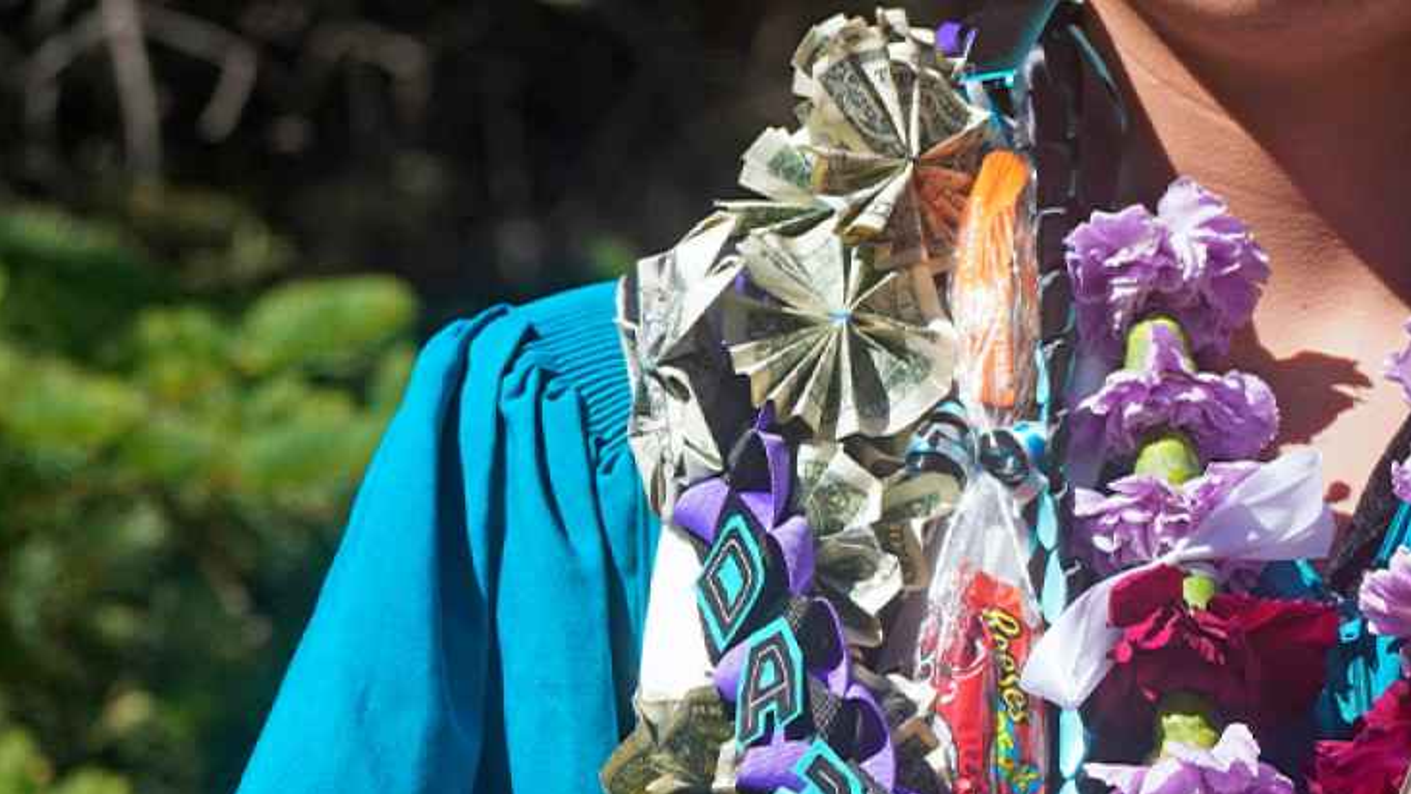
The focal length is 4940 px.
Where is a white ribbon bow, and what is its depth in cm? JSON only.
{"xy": [1215, 539], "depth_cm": 136.4}
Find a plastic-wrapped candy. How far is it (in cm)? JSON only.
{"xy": [987, 659], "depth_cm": 136.8}
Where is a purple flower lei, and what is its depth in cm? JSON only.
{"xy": [1193, 756], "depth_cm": 133.3}
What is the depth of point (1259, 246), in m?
1.439
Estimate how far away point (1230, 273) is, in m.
1.408
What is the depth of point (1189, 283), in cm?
140.0
